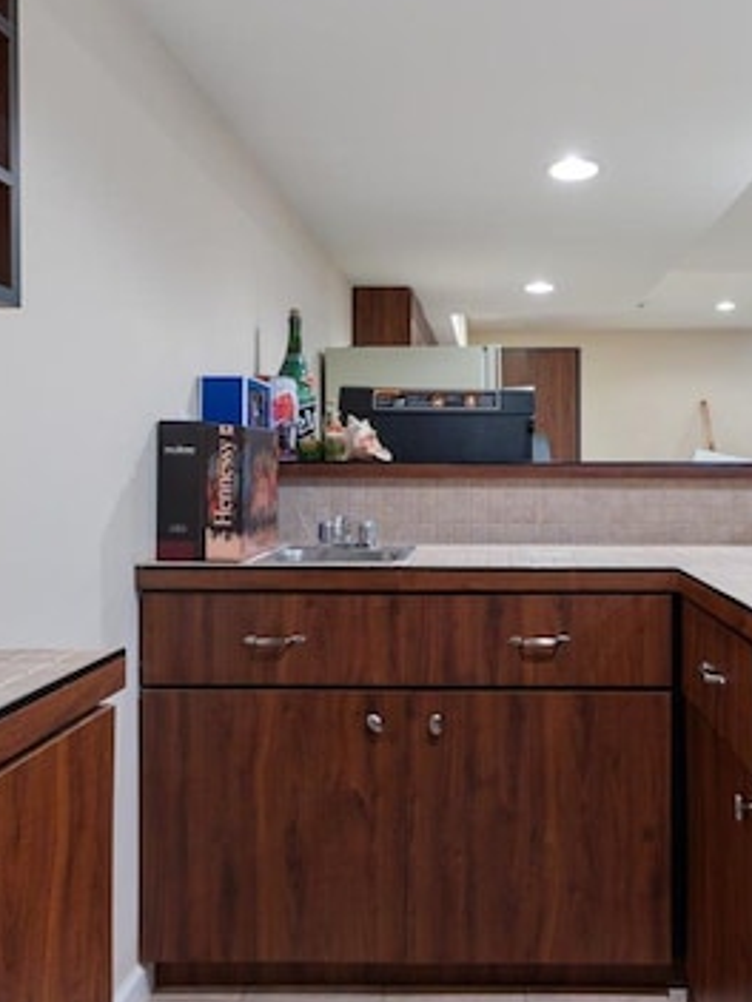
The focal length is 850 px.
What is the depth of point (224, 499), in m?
1.751
